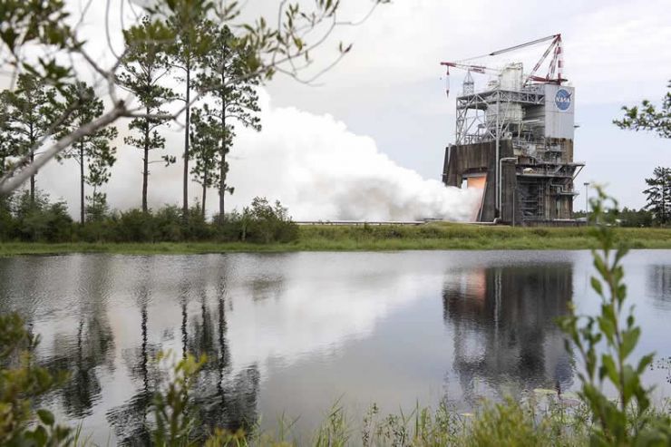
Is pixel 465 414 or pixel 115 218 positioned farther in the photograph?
pixel 115 218

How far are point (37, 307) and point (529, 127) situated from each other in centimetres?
7210

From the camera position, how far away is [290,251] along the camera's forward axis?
39781 mm

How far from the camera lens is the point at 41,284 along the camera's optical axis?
20.9 metres

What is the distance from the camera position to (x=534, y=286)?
2308 cm

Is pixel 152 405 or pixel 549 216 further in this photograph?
pixel 549 216

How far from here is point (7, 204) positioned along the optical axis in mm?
42906

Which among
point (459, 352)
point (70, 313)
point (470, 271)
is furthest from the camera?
point (470, 271)

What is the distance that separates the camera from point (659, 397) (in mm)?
8688

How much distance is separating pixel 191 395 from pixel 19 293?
41.3 ft

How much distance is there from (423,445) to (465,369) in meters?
4.67

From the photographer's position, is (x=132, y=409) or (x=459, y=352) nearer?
(x=132, y=409)

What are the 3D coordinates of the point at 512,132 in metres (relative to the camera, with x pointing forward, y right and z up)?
(76.31, 22.61, 11.56)

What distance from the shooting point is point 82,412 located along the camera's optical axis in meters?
7.87

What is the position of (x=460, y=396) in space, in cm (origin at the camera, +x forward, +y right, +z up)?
(873, 182, -253)

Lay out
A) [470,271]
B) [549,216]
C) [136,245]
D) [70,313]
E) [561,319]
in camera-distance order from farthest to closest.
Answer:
[549,216] → [136,245] → [470,271] → [70,313] → [561,319]

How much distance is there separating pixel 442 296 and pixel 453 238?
32.5 metres

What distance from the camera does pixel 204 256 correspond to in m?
34.2

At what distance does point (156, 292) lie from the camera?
763 inches

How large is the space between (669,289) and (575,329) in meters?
23.6

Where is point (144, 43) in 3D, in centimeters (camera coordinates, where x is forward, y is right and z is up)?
(339, -108, 102)

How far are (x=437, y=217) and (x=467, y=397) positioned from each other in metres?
69.5

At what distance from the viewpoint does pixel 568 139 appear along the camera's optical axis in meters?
78.5
